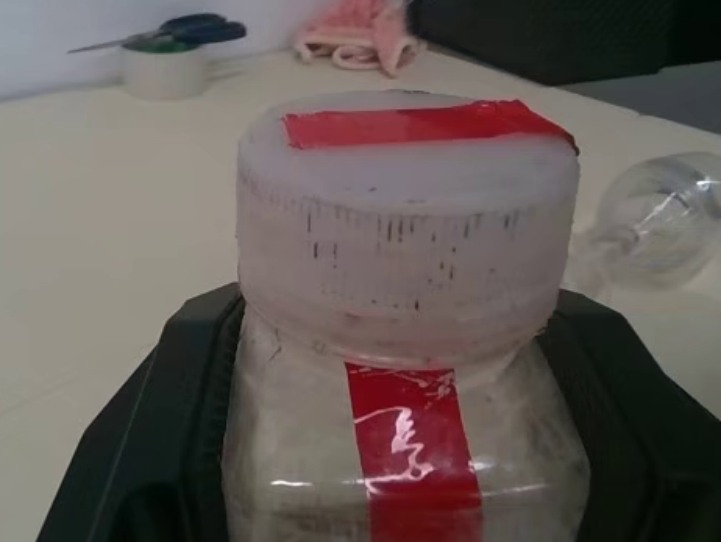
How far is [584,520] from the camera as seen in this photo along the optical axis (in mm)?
68

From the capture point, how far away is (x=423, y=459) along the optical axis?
6.3cm

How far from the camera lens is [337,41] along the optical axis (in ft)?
2.383

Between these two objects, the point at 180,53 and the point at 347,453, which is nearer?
the point at 347,453

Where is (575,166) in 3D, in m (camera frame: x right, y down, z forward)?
(0.026, -0.013, 0.075)

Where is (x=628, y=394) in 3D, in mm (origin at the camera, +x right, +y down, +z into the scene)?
(28, 13, 65)

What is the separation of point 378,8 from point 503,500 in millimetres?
773

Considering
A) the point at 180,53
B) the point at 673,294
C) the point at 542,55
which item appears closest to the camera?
the point at 542,55

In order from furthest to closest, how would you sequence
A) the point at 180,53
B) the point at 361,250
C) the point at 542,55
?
the point at 180,53, the point at 542,55, the point at 361,250

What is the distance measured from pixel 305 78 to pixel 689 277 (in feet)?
1.550

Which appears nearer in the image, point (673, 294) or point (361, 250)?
point (361, 250)

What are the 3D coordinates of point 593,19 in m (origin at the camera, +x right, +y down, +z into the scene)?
(0.034, -0.036, 0.089)

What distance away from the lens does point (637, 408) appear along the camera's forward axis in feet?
0.210

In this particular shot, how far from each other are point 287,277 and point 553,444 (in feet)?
0.107

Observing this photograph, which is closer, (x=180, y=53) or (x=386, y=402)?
(x=386, y=402)

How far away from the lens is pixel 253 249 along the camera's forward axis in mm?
65

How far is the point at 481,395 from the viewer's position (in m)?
0.068

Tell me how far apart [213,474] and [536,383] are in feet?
0.120

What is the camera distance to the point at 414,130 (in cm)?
7.6

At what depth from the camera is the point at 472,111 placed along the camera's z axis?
8.7 cm

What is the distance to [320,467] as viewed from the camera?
0.203ft

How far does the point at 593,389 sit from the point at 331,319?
1.13 inches
